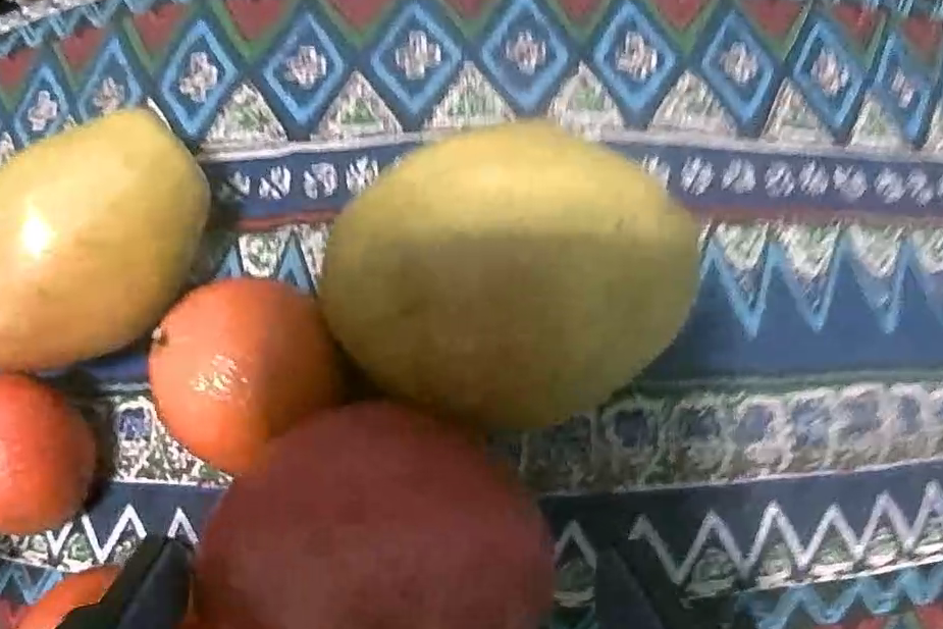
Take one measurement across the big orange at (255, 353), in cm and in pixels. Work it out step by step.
Actual span ≈ 4.5 cm
Edge pixels: (162, 419), (318, 310)
Span in pixels = √((318 - 162)² + (419 - 310)²) = 190 px
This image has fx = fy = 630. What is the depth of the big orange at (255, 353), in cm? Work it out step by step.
Distance from the camera = focal length · actual span / span in pixels = 630 · 4.5 / 190 = 14.9 cm
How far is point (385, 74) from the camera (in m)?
0.183
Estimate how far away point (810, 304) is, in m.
0.154
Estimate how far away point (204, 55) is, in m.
0.187
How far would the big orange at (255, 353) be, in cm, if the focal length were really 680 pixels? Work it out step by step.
Distance from the camera = focal length · actual span / span in pixels = 680 · 4.5 / 190 = 16.1 cm
